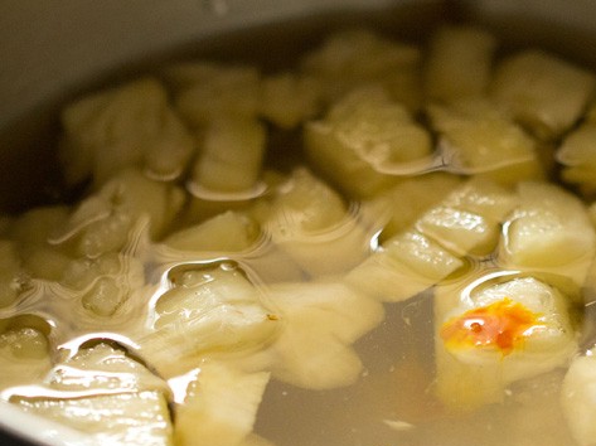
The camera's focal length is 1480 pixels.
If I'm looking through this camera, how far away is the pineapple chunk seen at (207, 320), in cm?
30.4 centimeters
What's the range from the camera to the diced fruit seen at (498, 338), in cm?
30.2 centimeters
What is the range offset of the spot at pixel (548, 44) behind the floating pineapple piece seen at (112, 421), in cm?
12.7 centimeters
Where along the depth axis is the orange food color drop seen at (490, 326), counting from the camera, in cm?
30.3 centimeters
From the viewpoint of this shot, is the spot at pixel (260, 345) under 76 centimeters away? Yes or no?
yes
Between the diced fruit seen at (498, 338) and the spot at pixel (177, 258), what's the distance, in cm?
7.6 centimeters
